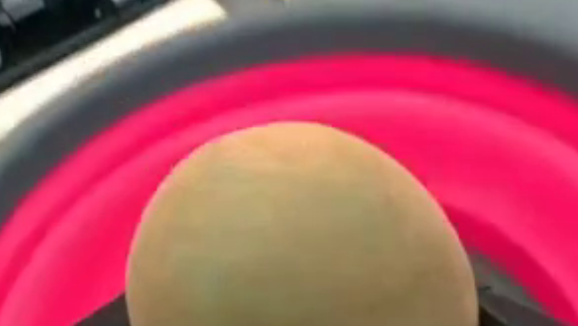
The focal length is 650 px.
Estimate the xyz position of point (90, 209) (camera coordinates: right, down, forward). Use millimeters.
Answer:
(-60, 14, 189)

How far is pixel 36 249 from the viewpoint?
17.8 centimetres

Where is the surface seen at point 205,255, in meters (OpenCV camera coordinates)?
(-0.010, 0.011, 0.077)

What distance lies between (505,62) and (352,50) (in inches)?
1.67

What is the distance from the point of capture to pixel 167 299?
79 millimetres

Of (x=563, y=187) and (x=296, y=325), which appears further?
(x=563, y=187)

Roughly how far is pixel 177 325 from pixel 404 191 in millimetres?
34

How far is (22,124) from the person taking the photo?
0.586 ft

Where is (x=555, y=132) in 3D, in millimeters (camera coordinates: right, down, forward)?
(68, -8, 171)

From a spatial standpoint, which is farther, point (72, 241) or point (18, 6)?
point (18, 6)

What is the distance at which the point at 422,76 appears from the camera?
19.1 cm

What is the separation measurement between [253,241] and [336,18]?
0.404ft

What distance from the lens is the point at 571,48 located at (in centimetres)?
16.2

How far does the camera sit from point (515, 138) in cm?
18.0

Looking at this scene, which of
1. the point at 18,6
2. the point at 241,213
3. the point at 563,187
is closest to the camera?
the point at 241,213

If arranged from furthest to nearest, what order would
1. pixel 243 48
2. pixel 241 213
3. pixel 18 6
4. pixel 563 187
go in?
pixel 18 6 > pixel 243 48 > pixel 563 187 > pixel 241 213

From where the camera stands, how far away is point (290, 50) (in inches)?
7.63

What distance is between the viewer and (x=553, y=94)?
0.169m

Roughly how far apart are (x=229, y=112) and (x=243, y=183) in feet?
0.405

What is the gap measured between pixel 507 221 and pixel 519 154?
0.76 inches

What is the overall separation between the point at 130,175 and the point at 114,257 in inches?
1.01

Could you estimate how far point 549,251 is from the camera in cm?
17.2
